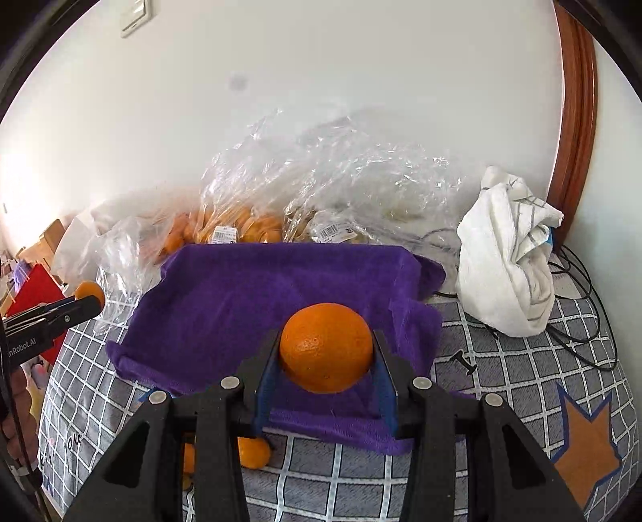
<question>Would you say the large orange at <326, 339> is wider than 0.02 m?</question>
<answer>yes</answer>
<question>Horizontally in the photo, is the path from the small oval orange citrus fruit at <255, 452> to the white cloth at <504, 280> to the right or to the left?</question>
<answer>right</answer>
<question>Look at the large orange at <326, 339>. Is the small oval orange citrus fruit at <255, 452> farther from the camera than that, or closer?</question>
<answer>farther</answer>
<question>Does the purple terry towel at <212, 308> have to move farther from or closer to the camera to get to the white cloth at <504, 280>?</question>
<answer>closer</answer>
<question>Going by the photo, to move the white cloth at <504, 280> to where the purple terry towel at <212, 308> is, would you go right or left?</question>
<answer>left</answer>
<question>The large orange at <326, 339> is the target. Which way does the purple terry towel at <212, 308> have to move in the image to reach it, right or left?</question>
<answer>right</answer>
